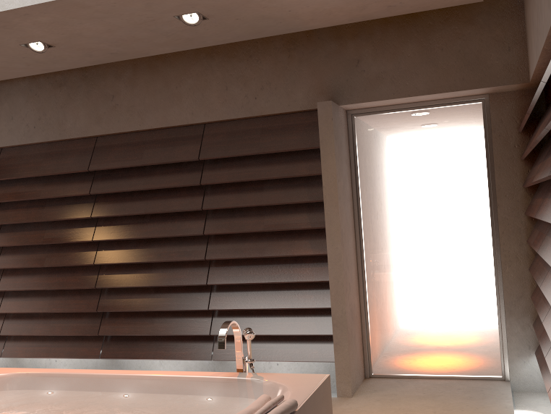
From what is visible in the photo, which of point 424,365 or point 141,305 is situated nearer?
point 424,365

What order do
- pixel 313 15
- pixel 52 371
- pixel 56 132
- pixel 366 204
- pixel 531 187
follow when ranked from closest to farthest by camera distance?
1. pixel 52 371
2. pixel 313 15
3. pixel 531 187
4. pixel 366 204
5. pixel 56 132

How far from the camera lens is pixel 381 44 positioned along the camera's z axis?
14.7ft

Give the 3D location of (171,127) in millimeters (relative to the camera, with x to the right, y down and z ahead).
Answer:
(-826, -629, 5075)

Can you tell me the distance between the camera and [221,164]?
15.9ft

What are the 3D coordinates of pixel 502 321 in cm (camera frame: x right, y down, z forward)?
(157, 80, 450)

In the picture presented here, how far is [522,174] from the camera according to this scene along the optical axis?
4444 millimetres

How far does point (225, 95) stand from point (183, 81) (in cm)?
37

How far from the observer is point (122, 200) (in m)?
5.12

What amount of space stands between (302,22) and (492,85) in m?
1.32

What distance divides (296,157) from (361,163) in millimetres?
517

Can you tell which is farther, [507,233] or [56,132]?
[56,132]

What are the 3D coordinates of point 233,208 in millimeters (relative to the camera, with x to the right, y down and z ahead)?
(-316, 8, 4861)

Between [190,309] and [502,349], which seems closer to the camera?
[502,349]

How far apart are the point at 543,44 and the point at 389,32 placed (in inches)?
56.5

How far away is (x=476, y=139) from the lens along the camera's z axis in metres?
4.57

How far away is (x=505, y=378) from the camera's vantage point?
4516mm

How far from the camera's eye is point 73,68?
4.97m

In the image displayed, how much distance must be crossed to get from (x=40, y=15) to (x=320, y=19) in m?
1.73

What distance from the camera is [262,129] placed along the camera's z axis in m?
4.78

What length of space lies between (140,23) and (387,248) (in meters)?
2.35

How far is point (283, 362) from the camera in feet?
15.8

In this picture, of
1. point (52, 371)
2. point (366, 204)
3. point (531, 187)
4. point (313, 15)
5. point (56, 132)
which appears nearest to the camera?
point (52, 371)
